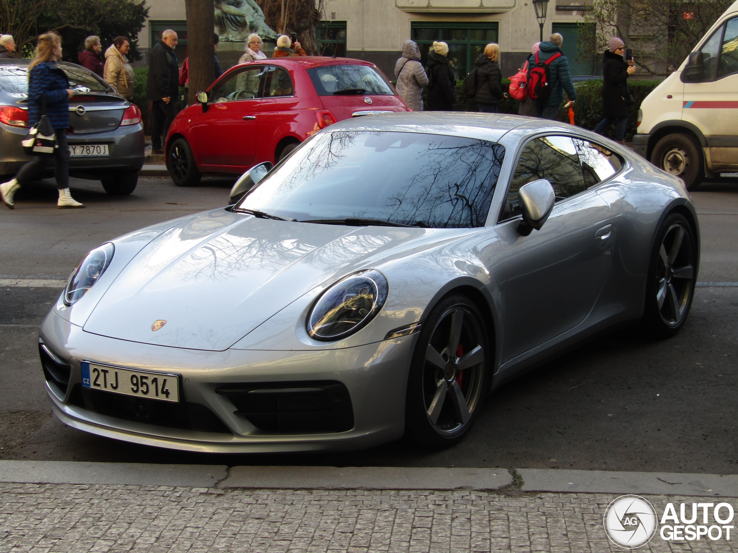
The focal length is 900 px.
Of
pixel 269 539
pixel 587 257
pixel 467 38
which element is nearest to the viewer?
pixel 269 539

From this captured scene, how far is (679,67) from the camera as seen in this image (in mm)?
11680

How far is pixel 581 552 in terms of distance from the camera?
267 cm

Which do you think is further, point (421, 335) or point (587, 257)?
point (587, 257)

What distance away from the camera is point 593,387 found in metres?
4.50

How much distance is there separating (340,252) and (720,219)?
23.2ft

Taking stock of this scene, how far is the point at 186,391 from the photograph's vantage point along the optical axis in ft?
10.5

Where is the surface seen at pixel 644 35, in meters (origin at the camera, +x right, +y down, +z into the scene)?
(7.93, -6.94, 25.92)

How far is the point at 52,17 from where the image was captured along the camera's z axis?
1256 inches

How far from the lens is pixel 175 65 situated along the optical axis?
14750 millimetres

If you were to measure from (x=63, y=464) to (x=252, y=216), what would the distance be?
5.14 ft

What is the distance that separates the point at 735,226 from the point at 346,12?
32987mm

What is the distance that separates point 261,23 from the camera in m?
20.0

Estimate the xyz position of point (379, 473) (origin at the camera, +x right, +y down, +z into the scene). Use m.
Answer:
(0.04, 0.72, 3.28)

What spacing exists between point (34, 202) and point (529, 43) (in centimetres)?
3244

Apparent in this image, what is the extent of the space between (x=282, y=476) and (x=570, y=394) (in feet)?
5.67

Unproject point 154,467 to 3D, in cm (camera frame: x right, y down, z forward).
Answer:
(-79, 71, 333)

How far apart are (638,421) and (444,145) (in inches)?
62.5

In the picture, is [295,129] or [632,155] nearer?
[632,155]

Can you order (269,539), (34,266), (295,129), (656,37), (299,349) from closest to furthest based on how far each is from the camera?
(269,539) → (299,349) → (34,266) → (295,129) → (656,37)

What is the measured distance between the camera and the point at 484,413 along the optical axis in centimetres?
413

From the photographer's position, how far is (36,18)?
27578mm

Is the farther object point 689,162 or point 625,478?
point 689,162
